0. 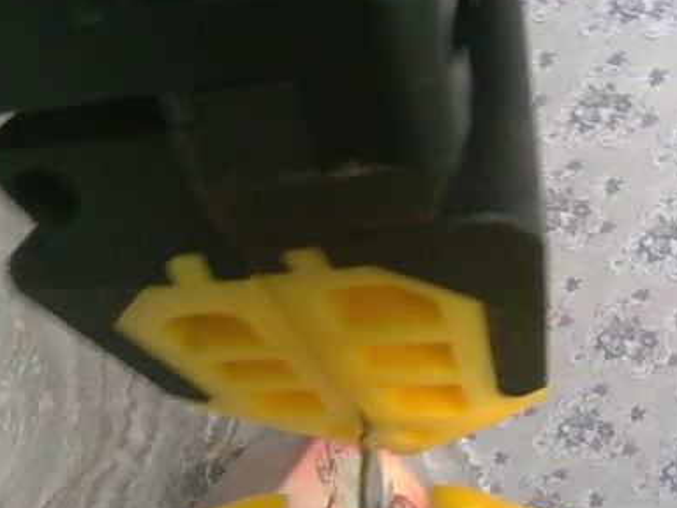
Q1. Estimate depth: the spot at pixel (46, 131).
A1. 62 millimetres

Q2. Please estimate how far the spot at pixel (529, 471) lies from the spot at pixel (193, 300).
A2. 595 millimetres

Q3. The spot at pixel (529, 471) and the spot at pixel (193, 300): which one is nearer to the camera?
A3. the spot at pixel (193, 300)

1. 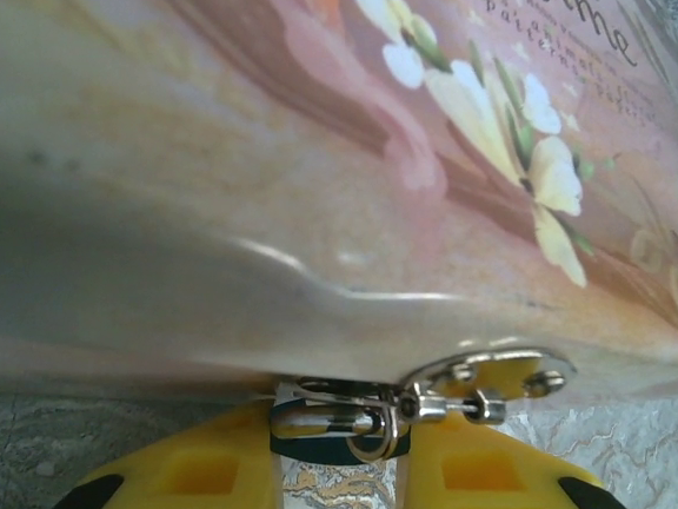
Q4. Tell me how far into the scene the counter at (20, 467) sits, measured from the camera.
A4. 81 millimetres

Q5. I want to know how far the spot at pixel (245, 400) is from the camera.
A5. 104 millimetres

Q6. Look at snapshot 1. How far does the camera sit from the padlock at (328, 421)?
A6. 72 millimetres

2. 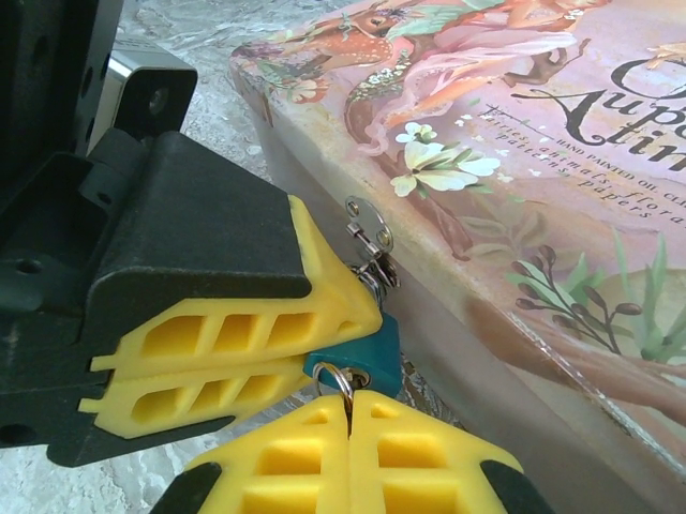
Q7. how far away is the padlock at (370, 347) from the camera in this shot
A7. 105 millimetres

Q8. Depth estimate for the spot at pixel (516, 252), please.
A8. 100 millimetres

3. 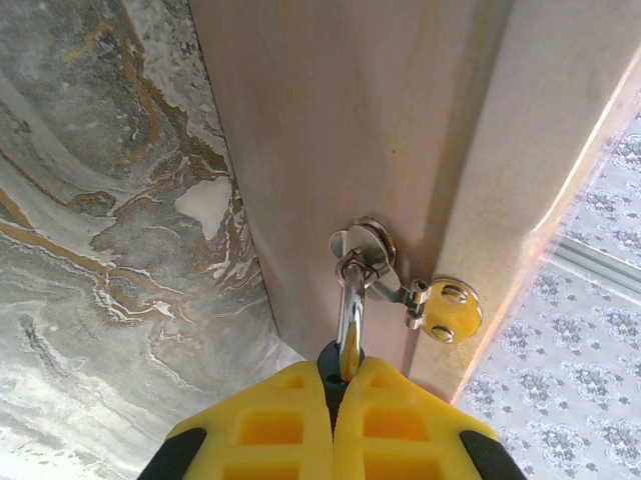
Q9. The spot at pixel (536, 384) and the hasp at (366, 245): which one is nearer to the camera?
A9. the hasp at (366, 245)

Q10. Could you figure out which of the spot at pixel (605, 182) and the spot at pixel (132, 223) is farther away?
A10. the spot at pixel (605, 182)

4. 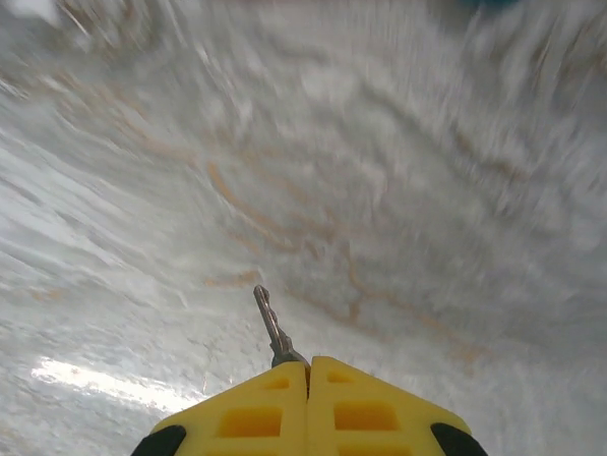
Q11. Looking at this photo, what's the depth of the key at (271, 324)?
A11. 166 millimetres

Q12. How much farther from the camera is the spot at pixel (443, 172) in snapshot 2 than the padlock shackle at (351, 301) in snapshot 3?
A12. 35 millimetres

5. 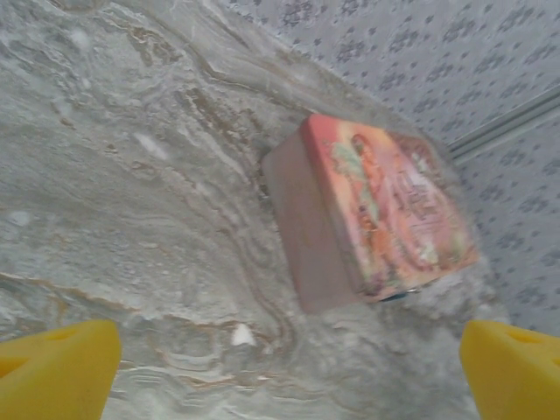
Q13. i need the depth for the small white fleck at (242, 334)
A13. 284 millimetres

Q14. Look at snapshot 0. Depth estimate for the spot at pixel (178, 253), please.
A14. 67 millimetres

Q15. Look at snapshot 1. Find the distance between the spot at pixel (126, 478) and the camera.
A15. 62 millimetres

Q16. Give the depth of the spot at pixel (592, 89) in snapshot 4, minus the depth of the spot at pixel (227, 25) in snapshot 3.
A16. 89 millimetres

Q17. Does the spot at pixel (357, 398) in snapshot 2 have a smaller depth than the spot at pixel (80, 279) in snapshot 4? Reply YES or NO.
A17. YES

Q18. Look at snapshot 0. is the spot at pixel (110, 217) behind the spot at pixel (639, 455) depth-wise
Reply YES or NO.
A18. NO

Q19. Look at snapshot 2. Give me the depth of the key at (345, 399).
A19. 87 millimetres

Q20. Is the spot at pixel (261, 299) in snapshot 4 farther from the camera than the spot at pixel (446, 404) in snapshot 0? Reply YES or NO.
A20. YES

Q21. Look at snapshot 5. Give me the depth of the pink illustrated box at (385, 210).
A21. 337 millimetres

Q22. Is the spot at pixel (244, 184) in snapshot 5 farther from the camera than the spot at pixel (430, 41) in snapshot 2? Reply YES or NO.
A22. YES

